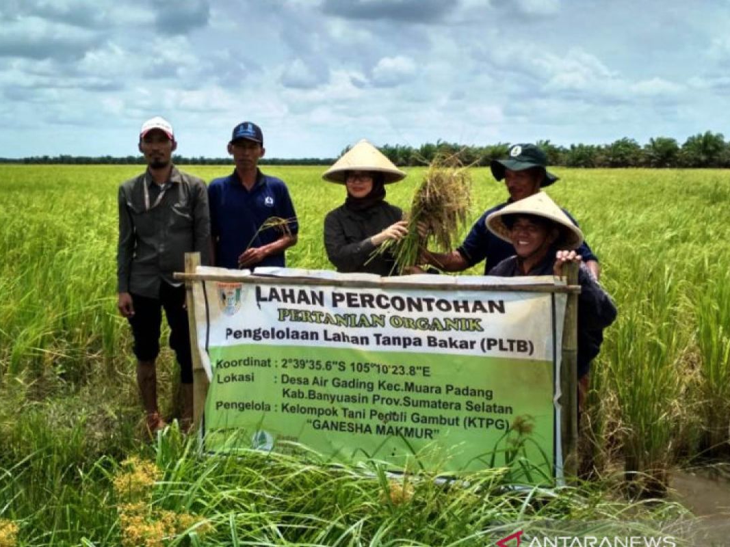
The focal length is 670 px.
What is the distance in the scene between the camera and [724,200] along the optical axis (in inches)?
596

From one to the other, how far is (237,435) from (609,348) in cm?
221

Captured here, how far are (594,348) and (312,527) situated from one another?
1.45 m

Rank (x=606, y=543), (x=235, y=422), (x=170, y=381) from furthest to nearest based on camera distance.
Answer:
(x=170, y=381), (x=235, y=422), (x=606, y=543)

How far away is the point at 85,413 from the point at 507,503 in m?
2.39

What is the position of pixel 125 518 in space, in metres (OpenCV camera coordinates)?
(-0.72, 0.73, 2.00)

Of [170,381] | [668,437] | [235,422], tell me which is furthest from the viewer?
[170,381]

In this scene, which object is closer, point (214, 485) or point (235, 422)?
point (214, 485)

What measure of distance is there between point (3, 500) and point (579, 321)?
2.42m

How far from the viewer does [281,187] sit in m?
3.92

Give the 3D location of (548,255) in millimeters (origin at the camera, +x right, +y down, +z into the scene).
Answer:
(782, -77, 2859)

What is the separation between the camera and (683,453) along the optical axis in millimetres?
3606

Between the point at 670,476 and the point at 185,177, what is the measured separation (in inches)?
116

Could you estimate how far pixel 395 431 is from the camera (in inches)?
109

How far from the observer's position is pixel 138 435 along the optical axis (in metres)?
3.67

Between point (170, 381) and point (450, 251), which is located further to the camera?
point (170, 381)

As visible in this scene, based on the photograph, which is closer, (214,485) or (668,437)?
(214,485)

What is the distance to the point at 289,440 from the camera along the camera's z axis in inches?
112

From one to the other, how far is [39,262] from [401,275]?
3.93 metres

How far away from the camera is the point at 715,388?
12.0ft

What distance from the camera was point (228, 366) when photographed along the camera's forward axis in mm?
2903

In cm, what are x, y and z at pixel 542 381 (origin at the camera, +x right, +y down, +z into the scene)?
(71, 43, 266)

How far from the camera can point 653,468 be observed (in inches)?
130
